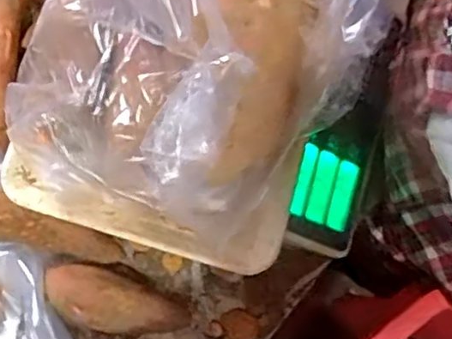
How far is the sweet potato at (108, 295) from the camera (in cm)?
52.6
